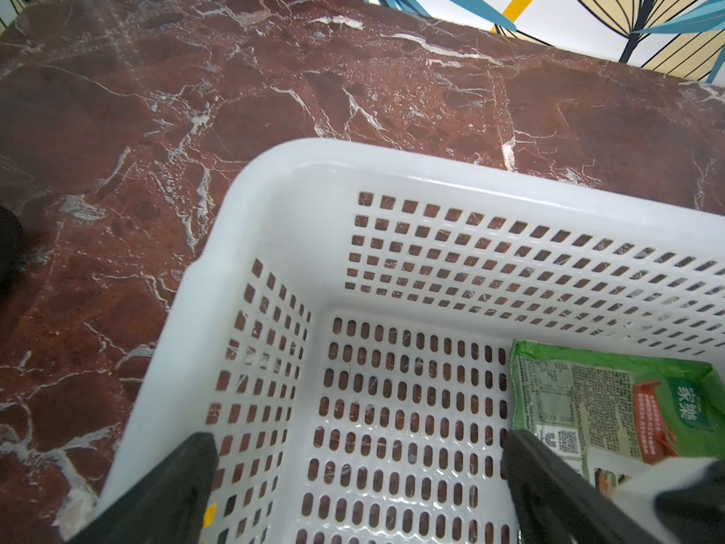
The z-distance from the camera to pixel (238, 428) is 122 mm.
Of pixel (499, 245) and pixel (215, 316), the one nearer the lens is pixel (215, 316).
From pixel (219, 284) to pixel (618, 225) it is 164 mm.
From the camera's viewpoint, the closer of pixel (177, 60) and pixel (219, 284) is pixel (219, 284).
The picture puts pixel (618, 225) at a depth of 133 mm.
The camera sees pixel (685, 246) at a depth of 137 mm.
